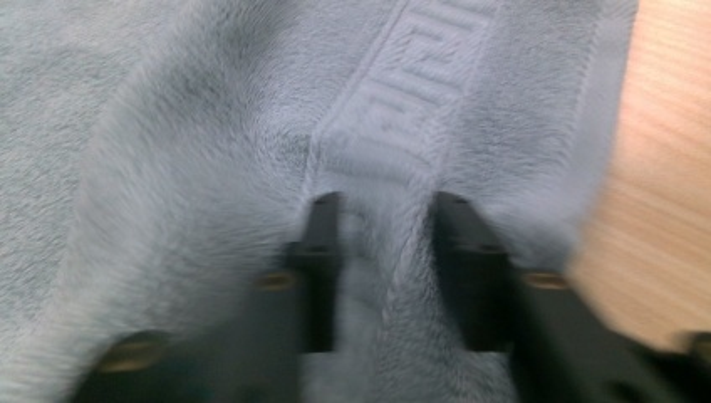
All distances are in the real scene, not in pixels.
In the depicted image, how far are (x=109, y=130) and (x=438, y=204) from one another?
0.146 meters

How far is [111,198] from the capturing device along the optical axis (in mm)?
141

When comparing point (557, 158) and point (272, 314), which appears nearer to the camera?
point (272, 314)

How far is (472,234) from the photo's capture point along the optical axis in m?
0.084

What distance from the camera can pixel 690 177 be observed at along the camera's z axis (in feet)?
0.441

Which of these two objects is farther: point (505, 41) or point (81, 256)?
point (505, 41)

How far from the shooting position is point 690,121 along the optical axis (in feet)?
0.476

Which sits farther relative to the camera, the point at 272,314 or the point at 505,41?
the point at 505,41

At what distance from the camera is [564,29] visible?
169 millimetres

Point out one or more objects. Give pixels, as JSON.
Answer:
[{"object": "woven band", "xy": [394, 93]}]

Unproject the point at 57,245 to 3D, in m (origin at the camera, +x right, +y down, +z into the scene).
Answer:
(-0.108, 0.016, 0.131)

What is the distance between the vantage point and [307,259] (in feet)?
0.247

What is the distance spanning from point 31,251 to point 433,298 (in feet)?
0.465

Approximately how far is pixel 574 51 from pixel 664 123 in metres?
0.049

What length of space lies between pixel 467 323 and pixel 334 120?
0.092 metres

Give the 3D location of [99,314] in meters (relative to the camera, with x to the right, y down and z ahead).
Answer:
(-0.081, 0.036, 0.114)

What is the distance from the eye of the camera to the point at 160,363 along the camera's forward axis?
0.056 metres

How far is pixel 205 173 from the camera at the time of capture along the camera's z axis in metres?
0.150
